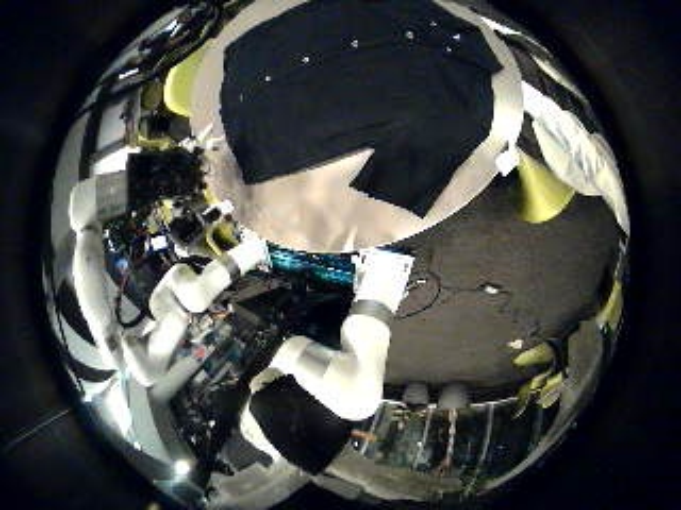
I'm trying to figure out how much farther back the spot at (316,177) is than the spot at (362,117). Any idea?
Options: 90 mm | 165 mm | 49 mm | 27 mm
90 mm
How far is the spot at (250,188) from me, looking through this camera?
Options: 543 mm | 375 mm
375 mm
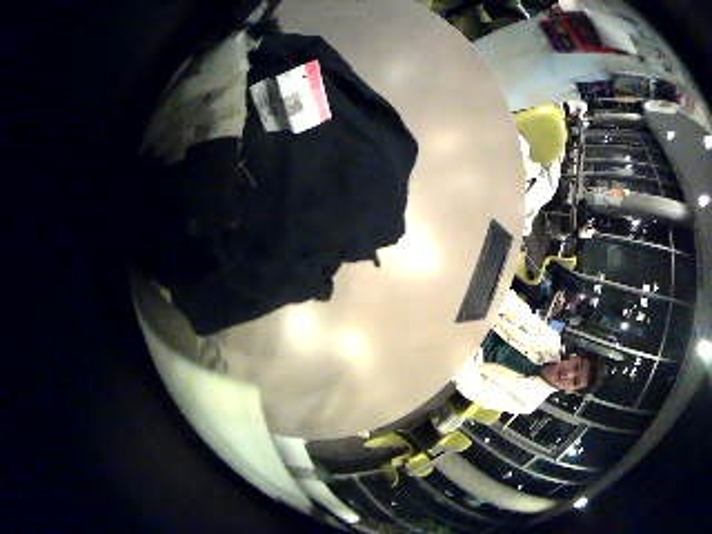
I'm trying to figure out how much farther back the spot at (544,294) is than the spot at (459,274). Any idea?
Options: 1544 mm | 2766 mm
1544 mm
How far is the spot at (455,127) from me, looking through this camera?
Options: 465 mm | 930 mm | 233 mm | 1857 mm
233 mm
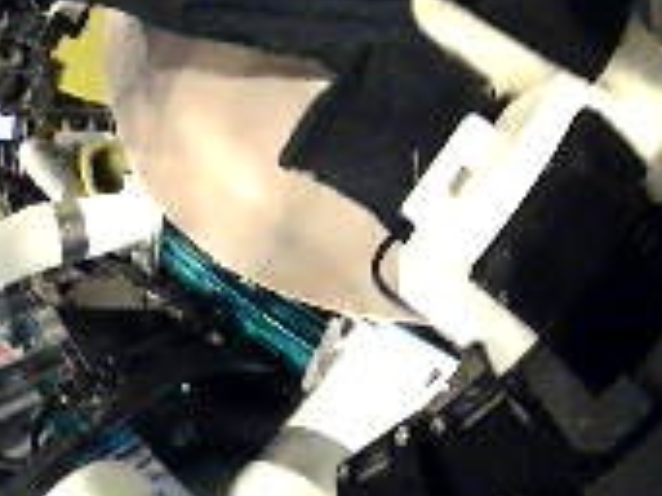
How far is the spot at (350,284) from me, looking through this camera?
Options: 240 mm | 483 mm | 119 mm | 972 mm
240 mm
